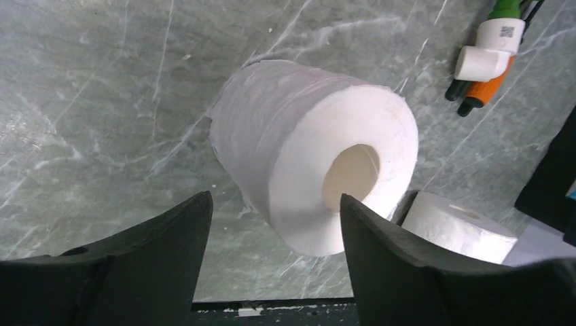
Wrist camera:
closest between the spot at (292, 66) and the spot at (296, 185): spot at (296, 185)
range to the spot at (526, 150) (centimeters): 50.2
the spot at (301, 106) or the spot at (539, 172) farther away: spot at (539, 172)
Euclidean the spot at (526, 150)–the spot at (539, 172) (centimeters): 8.8
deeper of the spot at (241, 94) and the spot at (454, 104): spot at (454, 104)
